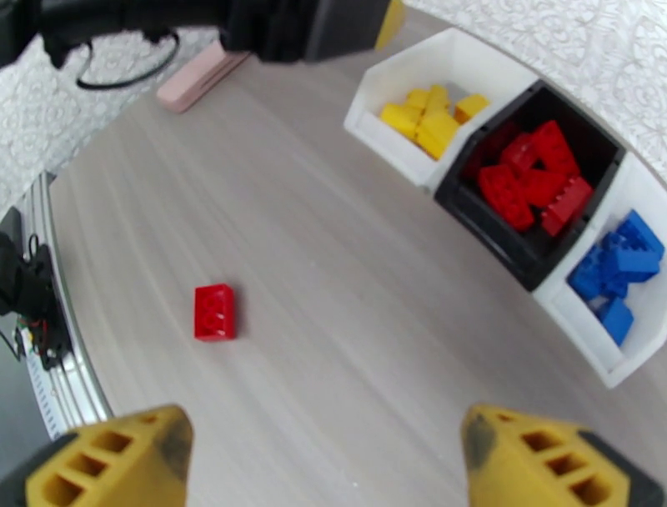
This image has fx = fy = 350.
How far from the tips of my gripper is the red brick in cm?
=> approx. 22.9 cm
